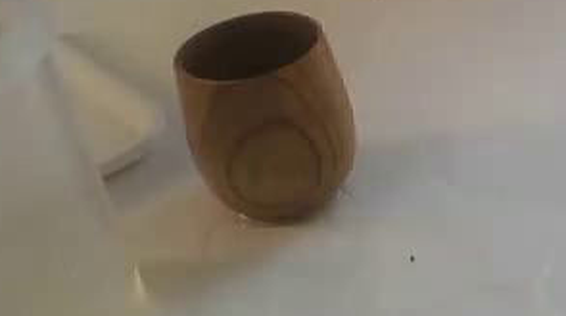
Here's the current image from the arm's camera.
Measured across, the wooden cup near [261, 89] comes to 0.079 metres.
